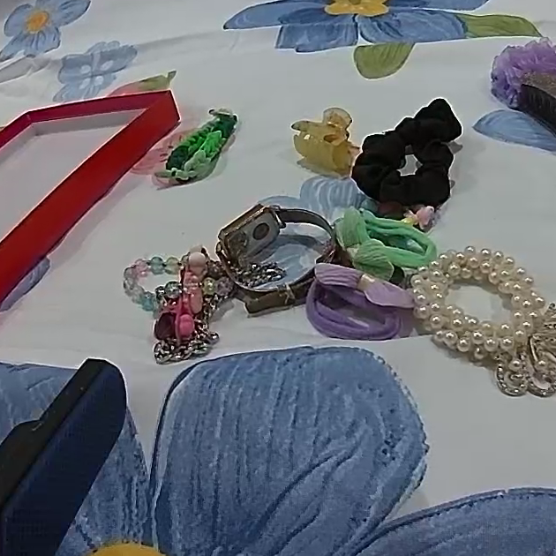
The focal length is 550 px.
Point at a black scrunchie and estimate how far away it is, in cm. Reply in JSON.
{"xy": [424, 135], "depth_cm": 31.8}
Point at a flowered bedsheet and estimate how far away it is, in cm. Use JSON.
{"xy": [321, 542], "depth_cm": 14.7}
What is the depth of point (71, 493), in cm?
8.1
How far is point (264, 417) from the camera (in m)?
0.177
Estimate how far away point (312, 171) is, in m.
0.349
